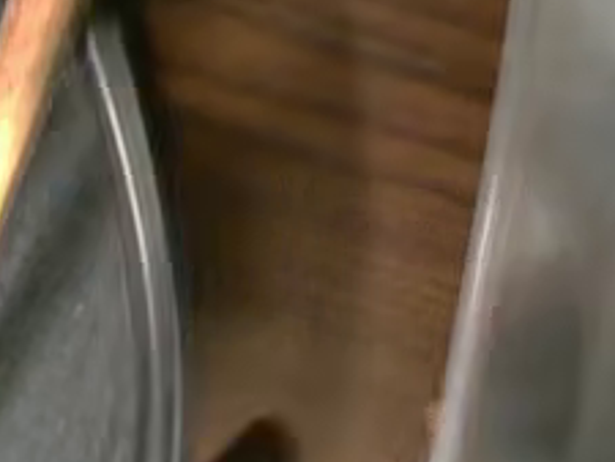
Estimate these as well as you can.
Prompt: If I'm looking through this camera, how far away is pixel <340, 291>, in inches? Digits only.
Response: 6.3

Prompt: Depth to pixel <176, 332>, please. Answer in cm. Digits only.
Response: 16.9

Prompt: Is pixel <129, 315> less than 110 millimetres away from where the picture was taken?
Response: no

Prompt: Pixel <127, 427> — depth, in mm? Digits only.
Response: 180

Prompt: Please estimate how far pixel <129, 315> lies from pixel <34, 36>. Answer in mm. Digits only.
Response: 57

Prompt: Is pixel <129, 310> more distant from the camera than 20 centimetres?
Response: no

